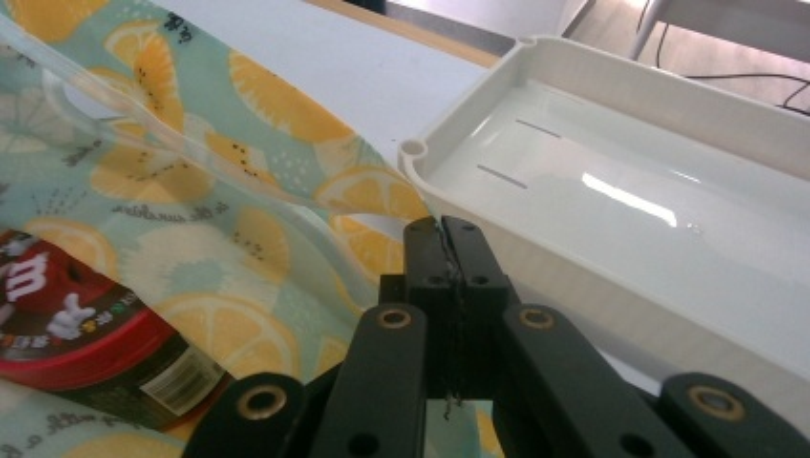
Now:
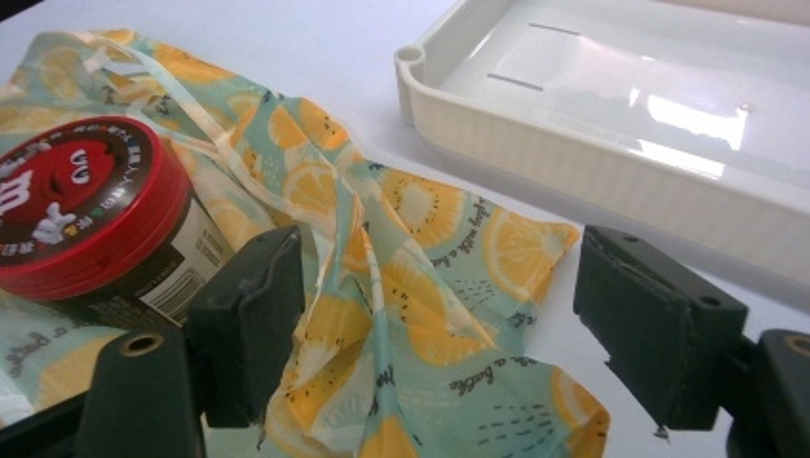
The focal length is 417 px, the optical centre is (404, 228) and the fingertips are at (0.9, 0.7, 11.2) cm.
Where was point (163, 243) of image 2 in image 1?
[169, 339]
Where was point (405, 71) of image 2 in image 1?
[409, 165]
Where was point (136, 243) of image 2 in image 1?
[149, 339]
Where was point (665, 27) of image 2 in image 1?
[632, 141]
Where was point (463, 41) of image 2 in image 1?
[460, 131]
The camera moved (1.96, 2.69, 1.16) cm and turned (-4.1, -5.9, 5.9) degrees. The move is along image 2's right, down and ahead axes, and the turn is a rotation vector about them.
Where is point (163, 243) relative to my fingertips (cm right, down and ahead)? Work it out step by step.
Same point in image 1: (169, 339)
Lens distortion: small
Without the rotation = (169, 339) rotated by (4.1, 5.9, -5.9) degrees = (236, 323)
Shift in y = 323 - 243 = 80 px
Pixels from centre = 323 - 228 = 95 px
Depth = (focal length * move down - pixels from centre * move ahead) / shift = (417 * 2.69 - 95 * 1.16) / 80 = (1121.73 - 110.2) / 80 = 1011.53 / 80 = 12.6 cm
Right of the camera = (x - centre x) * depth / focal length = (163 - 404) * 12.6 / 417 = -7.3 cm
Down from the camera = (y - centre y) * depth / focal length = (243 - 228) * 12.6 / 417 = 0.5 cm
Offset = (right, down, depth) - fingertips = (-7.3, 0.5, 12.6) - (0.9, 0.7, 11.2) = (-8.2, -0.2, 1.4) cm
Between the fingers? no
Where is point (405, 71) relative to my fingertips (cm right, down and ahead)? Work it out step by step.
Same point in image 1: (409, 165)
Lens distortion: small
Without the rotation = (409, 165) rotated by (4.1, 5.9, -5.9) degrees = (444, 131)
Shift in y = 131 - 71 = 60 px
Pixels from centre = 131 - 228 = -97 px
Depth = (focal length * move down - pixels from centre * move ahead) / shift = (417 * 2.69 - (-97) * 1.16) / 60 = (1121.73 - (-112.52)) / 60 = 1234.25 / 60 = 20.6 cm
Right of the camera = (x - centre x) * depth / focal length = (405 - 404) * 20.6 / 417 = 0.0 cm
Down from the camera = (y - centre y) * depth / focal length = (71 - 228) * 20.6 / 417 = -7.8 cm
Offset = (right, down, depth) - fingertips = (0.0, -7.8, 20.6) - (0.9, 0.7, 11.2) = (-0.9, -8.5, 9.4) cm
Between the fingers? no
